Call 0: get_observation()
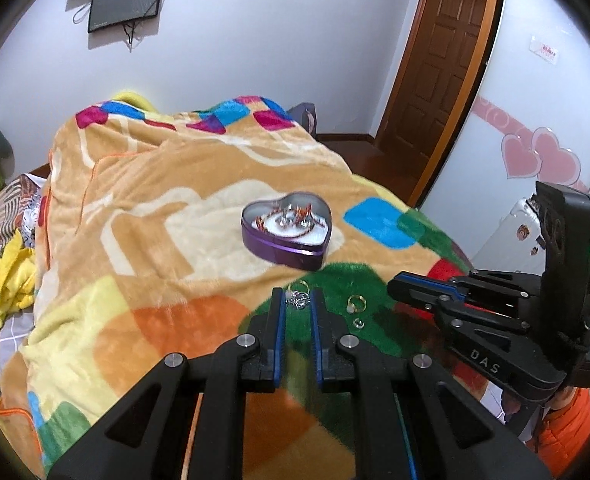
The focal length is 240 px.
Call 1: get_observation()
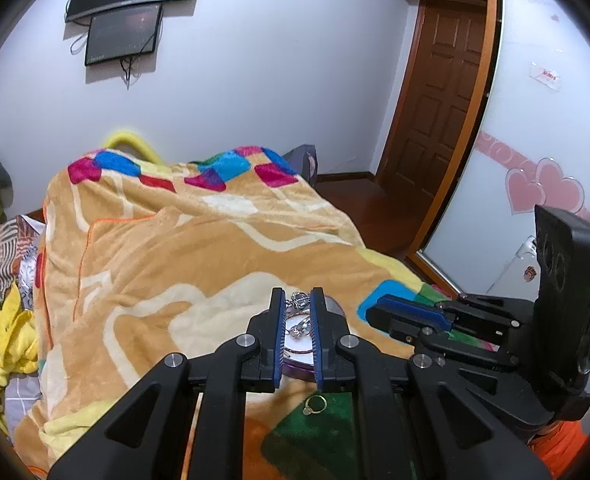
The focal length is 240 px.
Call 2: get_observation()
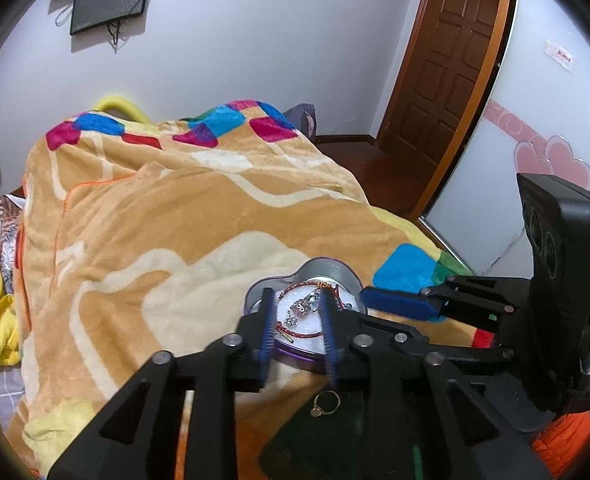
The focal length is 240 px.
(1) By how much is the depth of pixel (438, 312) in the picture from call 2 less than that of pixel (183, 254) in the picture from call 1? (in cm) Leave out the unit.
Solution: 16.4
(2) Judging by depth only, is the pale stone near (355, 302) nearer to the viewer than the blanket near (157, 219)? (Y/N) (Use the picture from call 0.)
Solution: Y
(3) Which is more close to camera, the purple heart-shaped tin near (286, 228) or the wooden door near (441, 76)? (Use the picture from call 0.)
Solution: purple heart-shaped tin
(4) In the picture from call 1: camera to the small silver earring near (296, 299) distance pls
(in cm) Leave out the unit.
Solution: 27.0
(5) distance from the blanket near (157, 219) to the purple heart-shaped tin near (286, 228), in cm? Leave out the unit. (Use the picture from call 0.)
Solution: 15.9
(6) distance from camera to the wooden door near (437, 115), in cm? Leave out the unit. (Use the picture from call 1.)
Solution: 140.3
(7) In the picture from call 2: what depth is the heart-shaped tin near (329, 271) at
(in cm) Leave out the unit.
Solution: 21.0
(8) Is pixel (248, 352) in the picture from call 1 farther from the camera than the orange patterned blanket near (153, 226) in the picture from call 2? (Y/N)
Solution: N
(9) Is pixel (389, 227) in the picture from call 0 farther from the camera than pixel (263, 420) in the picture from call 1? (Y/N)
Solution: Y
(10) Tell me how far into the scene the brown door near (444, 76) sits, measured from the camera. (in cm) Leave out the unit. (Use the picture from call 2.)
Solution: 116.1
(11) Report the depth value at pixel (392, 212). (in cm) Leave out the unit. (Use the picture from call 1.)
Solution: 178.5
